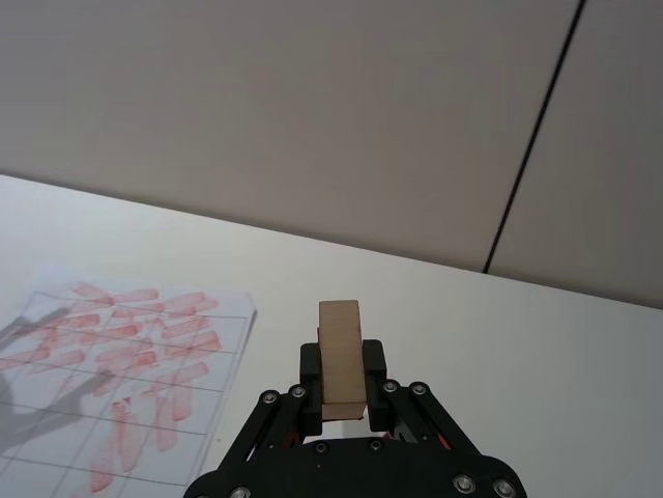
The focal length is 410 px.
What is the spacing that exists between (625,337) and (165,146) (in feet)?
1.595

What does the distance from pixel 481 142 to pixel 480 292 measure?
13.7 cm

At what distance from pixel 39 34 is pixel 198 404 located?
375 millimetres

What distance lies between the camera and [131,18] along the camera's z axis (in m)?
0.355

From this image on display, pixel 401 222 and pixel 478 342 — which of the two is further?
pixel 401 222

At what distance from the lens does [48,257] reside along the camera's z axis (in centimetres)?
37.1

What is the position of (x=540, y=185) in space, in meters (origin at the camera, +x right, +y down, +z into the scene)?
(0.187, -0.058, 0.366)

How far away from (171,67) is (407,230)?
27.8 cm

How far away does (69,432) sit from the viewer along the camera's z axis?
0.893 feet

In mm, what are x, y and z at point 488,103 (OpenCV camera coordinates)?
(130, -122, 340)

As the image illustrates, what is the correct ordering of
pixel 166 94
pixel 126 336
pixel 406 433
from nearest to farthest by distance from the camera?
1. pixel 406 433
2. pixel 126 336
3. pixel 166 94

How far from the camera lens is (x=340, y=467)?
10.4 cm

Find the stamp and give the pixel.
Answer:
(339, 338)

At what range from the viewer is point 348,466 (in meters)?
0.104

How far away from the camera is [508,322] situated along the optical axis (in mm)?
359

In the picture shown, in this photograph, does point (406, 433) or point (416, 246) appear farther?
point (416, 246)

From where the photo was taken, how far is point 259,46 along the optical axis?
1.147 feet

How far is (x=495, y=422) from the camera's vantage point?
0.295 meters
